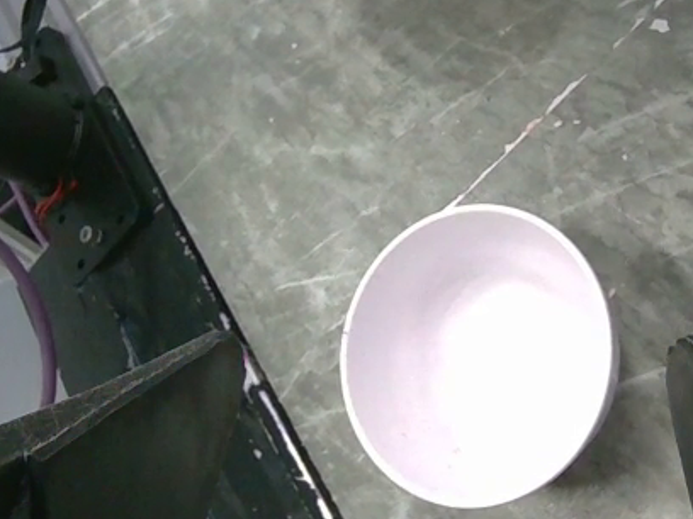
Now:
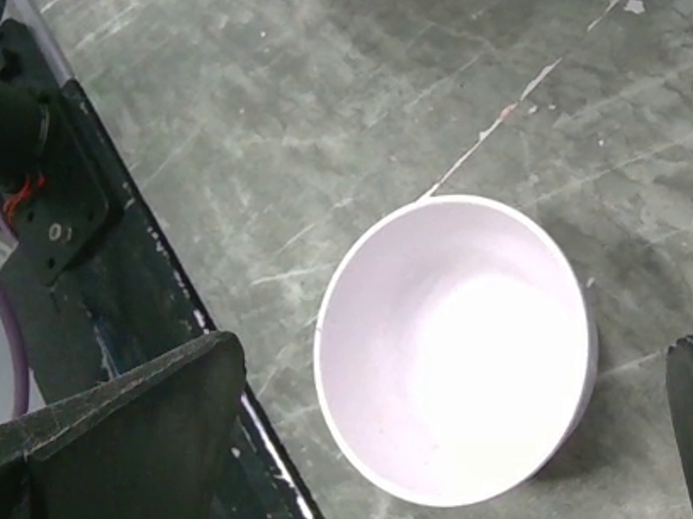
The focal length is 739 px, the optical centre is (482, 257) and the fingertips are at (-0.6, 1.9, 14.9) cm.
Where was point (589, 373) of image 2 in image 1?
[611, 382]
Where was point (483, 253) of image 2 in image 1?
[507, 262]
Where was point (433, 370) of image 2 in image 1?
[456, 376]
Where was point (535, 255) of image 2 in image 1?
[559, 265]
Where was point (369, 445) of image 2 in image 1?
[393, 448]
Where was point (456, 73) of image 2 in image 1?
[483, 87]
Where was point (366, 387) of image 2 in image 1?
[390, 391]
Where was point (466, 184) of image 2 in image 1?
[491, 194]
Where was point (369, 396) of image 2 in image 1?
[393, 399]
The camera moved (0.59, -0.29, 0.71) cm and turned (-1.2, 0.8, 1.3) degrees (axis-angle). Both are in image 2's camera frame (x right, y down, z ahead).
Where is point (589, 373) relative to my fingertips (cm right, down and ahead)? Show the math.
Same point in image 1: (611, 382)
Lens distortion: small
Without the rotation = (611, 382) rotated by (1.2, -0.8, -1.3) degrees = (603, 363)
Parallax in x = 603 - 589 = 14 px
Pixels from centre = 603 - 482 = 121 px
Depth = (focal length × move right - pixels from centre × move ahead) / parallax = (739 × 0.59 - 121 × 0.71) / 14 = (436.01 - 85.91) / 14 = 350.1 / 14 = 25.0 cm
Right of the camera = (x - centre x) × depth / focal length = (589 - 482) × 25.0 / 739 = 3.6 cm
Down from the camera = (y - centre y) × depth / focal length = (373 - 257) × 25.0 / 739 = 3.9 cm
From the fingertips = (right, down, depth) - fingertips = (3.6, 3.9, 25.0) - (-0.6, 1.9, 14.9) = (4.2, 2.0, 10.1) cm
Between the fingers? no
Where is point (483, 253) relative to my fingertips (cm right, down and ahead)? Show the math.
Same point in image 1: (507, 262)
Lens distortion: small
Without the rotation = (507, 262) rotated by (1.2, -0.8, -1.3) degrees = (497, 246)
Parallax in x = 497 - 483 = 14 px
Pixels from centre = 497 - 482 = 15 px
Depth = (focal length × move right - pixels from centre × move ahead) / parallax = (739 × 0.59 - 15 × 0.71) / 14 = (436.01 - 10.65) / 14 = 425.36 / 14 = 30.4 cm
Right of the camera = (x - centre x) × depth / focal length = (483 - 482) × 30.4 / 739 = 0.0 cm
Down from the camera = (y - centre y) × depth / focal length = (253 - 257) × 30.4 / 739 = -0.2 cm
From the fingertips = (right, down, depth) - fingertips = (0.0, -0.2, 30.4) - (-0.6, 1.9, 14.9) = (0.6, -2.1, 15.5) cm
Between the fingers? no
